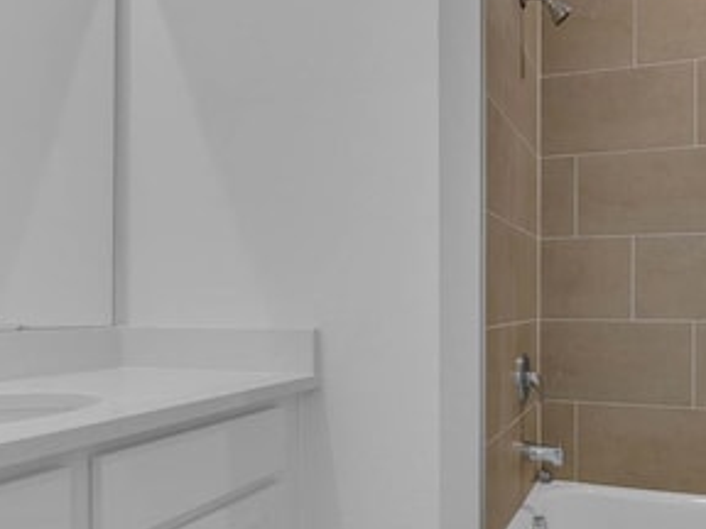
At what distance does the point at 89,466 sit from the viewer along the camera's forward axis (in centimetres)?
106

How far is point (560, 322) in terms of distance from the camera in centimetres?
240

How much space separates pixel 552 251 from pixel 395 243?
3.64 feet

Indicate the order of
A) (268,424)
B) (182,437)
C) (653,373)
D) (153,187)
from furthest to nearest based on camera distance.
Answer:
(653,373)
(153,187)
(268,424)
(182,437)

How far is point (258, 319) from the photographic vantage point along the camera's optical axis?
163 cm

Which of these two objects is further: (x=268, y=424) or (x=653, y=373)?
(x=653, y=373)

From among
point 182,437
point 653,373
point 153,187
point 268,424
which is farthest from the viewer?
point 653,373

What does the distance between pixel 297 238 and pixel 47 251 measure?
1.92 feet

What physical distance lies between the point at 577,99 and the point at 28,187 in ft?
5.55

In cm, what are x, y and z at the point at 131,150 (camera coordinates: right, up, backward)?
(-53, 27, -181)

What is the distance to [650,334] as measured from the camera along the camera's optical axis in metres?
2.26

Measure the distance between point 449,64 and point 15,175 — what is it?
98 centimetres

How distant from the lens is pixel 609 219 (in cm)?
232

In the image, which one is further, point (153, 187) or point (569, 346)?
point (569, 346)

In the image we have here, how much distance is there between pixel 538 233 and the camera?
241 centimetres

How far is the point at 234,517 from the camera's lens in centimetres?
134

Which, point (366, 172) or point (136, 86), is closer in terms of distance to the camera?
point (366, 172)

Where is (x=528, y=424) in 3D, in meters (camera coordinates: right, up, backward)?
(0.58, -0.52, -2.25)

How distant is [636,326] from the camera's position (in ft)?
7.47

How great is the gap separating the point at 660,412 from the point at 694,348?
24 cm

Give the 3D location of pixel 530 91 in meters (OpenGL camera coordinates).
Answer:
(0.59, 0.56, -2.29)

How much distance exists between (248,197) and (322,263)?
0.24 meters

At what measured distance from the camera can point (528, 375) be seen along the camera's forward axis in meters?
2.11
